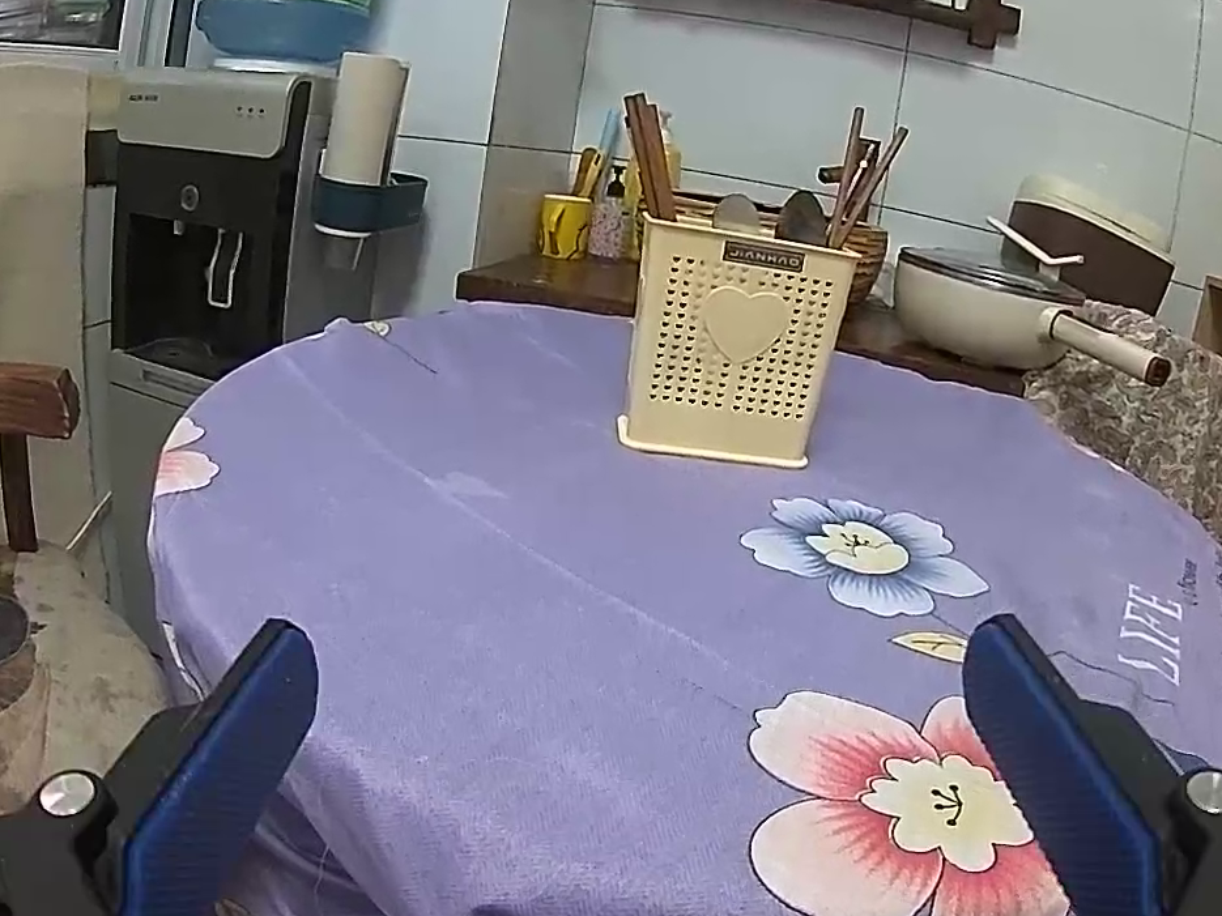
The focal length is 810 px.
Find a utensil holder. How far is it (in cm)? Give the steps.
Location: (736, 331)
Opposite edges: (634, 331), (830, 358)
Apparent size = sqrt((830 - 634)**2 + (358 - 331)**2) = 198 px
Physical size ~ 13.2 cm
Depth = focal length * physical size / apparent size = 810 * 13.2 / 198 = 54.0 cm
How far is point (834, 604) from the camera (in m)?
0.38
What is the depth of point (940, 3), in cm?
121.0
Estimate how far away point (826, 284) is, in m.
0.51
